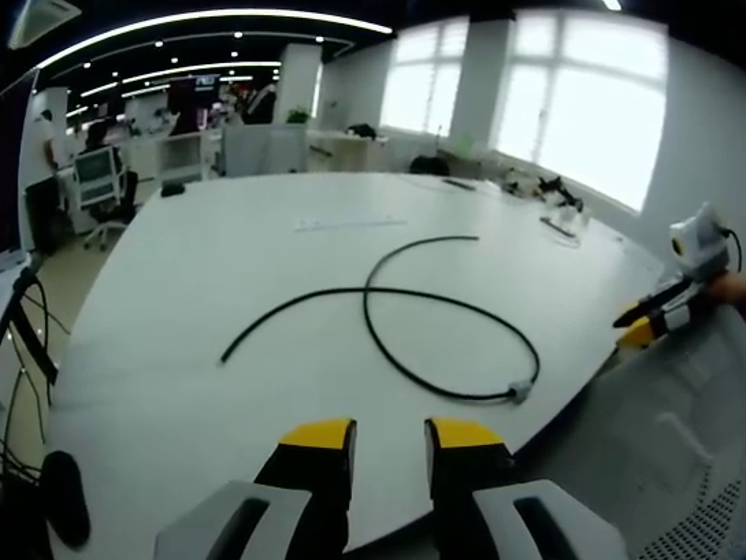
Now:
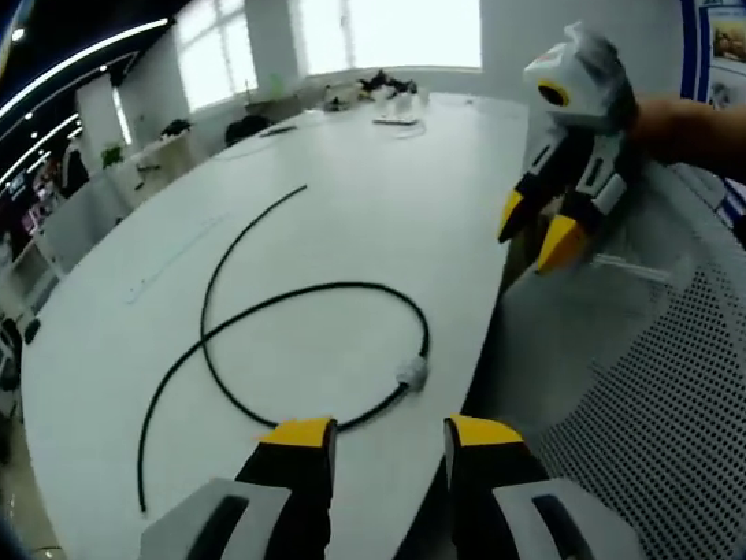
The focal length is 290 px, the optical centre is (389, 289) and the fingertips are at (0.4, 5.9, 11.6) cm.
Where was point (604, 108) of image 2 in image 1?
[697, 263]
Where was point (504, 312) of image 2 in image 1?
[592, 390]
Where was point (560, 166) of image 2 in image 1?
[666, 295]
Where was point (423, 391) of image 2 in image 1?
[520, 405]
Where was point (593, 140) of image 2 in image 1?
[690, 284]
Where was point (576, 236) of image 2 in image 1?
[647, 330]
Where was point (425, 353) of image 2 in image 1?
[533, 381]
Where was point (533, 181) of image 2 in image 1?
[649, 299]
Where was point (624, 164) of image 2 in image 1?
[696, 303]
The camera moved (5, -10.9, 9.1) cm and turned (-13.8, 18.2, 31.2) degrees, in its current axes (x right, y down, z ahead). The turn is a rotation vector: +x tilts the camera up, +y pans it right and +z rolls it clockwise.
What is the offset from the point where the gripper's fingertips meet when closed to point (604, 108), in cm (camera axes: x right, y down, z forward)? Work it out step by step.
Same point in image 1: (697, 263)
Lens distortion: too large to triangulate
Estimated depth ≈ 12.9 cm
Right of the camera ≈ 14.9 cm
Down from the camera ≈ -12.5 cm
From the fingertips = (right, down, depth) - fingertips = (14.9, -12.5, 12.9) - (0.4, 5.9, 11.6) = (14.5, -18.4, 1.3) cm
Between the fingers? no
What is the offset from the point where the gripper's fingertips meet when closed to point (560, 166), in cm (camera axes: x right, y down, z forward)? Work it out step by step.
Same point in image 1: (666, 295)
Lens distortion: too large to triangulate
Estimated depth ≈ 20.0 cm
Right of the camera ≈ 14.6 cm
Down from the camera ≈ -10.5 cm
From the fingertips = (right, down, depth) - fingertips = (14.6, -10.5, 20.0) - (0.4, 5.9, 11.6) = (14.2, -16.4, 8.4) cm
Between the fingers? no
